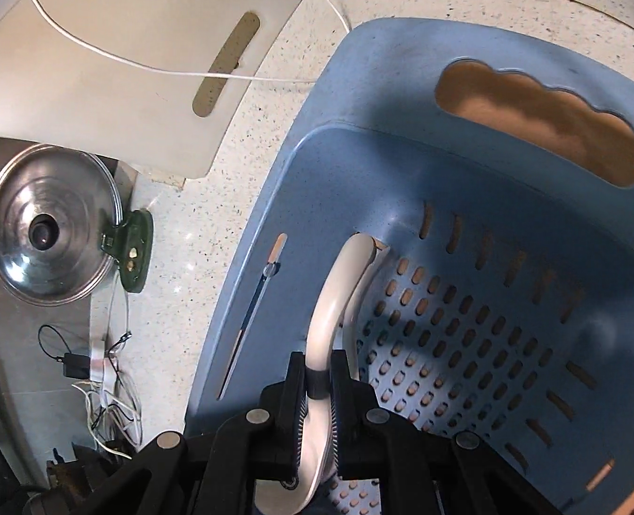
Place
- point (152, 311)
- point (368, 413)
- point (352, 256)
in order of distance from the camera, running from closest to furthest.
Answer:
point (368, 413), point (352, 256), point (152, 311)

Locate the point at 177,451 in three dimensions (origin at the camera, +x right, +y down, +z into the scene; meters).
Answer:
(-0.037, 0.050, 0.058)

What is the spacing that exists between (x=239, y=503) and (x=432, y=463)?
5.0 centimetres

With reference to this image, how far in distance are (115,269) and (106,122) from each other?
34.8cm

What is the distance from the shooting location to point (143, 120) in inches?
9.03

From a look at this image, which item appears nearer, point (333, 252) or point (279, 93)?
point (333, 252)

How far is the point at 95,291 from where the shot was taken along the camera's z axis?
471 millimetres

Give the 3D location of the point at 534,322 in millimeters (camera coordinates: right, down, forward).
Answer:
(100, 27, 104)

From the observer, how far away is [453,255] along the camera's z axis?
0.135 m

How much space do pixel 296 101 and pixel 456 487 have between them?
0.872ft

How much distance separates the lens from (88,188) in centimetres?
37.3

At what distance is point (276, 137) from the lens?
0.769 feet

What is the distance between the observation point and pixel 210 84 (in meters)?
0.254

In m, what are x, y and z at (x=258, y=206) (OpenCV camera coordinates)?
(-0.025, -0.023, 0.125)

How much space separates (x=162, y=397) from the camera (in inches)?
12.86

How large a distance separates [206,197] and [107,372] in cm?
44.4

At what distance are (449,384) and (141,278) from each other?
0.407 metres

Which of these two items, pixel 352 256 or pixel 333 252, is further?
pixel 333 252

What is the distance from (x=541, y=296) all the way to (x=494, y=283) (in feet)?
0.081

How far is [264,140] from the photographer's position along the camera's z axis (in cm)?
24.3

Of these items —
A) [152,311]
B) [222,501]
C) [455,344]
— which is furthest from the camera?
[152,311]

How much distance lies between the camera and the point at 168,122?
0.248 m

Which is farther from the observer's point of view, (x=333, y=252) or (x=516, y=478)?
(x=333, y=252)
